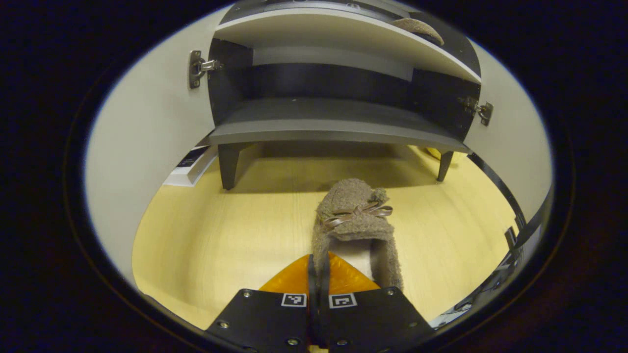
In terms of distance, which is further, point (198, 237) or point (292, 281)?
point (198, 237)

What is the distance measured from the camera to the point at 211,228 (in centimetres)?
16.4

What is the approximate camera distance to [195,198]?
0.654 feet

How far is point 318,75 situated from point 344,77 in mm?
58

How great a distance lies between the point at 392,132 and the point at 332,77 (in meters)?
0.227

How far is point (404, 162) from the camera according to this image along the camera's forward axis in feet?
0.964

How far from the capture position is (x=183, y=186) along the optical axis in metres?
0.218

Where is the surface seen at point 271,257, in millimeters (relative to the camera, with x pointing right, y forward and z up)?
(-45, 145, -96)

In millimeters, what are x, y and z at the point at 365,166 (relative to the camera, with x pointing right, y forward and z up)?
(95, 274, 24)

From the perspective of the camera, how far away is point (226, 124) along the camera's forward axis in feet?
0.530

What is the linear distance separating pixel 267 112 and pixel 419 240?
286 millimetres

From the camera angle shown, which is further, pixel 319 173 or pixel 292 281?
pixel 319 173

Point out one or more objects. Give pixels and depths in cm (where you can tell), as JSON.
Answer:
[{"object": "flat white box", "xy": [195, 166], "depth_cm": 23.0}, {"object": "brown fuzzy shoe", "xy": [355, 215]}, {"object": "yellow wooden floor", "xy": [221, 235], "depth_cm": 15.9}, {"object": "shoe cabinet", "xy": [333, 125], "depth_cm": 15.8}]

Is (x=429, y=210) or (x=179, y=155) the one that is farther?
(x=429, y=210)

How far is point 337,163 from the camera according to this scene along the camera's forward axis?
279mm

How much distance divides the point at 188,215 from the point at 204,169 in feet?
0.391

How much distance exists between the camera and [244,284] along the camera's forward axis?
115 mm

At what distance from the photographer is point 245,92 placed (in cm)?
25.4
